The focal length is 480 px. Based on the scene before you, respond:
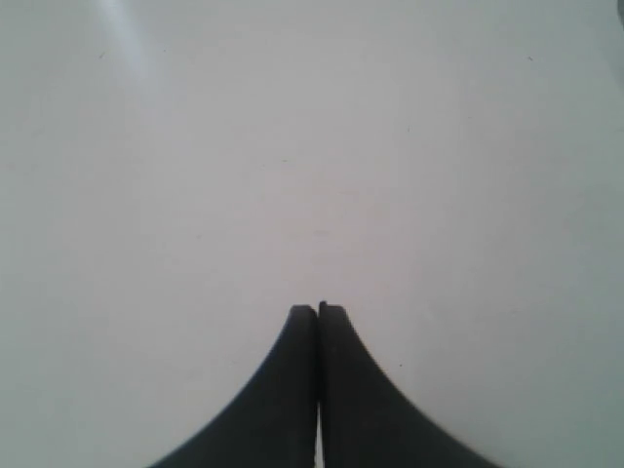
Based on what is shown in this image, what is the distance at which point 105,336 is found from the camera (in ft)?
0.791

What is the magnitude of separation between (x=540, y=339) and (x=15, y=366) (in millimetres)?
248

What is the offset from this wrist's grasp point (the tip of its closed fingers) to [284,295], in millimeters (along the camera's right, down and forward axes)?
(-15, 11, 126)

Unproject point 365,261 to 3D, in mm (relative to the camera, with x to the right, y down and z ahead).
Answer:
(29, 26, 255)

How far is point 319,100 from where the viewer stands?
0.356m

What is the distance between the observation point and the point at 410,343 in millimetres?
222

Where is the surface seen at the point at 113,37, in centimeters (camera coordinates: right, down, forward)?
(-18.5, -16.5, 45.6)

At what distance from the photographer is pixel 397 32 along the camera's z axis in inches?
16.13

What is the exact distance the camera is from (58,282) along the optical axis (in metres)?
0.267

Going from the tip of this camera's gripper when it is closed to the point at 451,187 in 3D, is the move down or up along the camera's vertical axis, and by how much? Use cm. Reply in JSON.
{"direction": "up", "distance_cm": 4.7}

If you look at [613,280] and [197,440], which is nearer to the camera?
[197,440]

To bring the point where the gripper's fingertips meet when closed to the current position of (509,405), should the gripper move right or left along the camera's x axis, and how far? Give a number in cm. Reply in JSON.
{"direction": "right", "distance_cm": 8.0}

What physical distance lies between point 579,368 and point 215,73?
1.063ft

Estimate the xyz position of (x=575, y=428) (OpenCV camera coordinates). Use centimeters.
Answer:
(10.5, 8.5, 19.1)

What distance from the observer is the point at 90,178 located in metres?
0.324

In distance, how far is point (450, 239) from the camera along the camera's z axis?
259 millimetres

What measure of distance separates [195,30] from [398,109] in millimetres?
224

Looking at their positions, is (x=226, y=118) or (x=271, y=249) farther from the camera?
(x=226, y=118)

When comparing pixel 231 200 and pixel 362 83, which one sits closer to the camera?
pixel 231 200

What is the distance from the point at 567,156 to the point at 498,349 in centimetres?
14.0

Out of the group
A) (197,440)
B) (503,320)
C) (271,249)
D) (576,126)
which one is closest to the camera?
(197,440)

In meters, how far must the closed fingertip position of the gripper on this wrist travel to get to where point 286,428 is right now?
0.052

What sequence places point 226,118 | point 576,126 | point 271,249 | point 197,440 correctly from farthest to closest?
point 226,118, point 576,126, point 271,249, point 197,440

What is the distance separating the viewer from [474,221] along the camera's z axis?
265 millimetres

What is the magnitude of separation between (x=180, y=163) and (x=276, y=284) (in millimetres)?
123

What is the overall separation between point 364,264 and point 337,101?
147 mm

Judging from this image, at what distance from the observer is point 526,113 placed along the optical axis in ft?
1.055
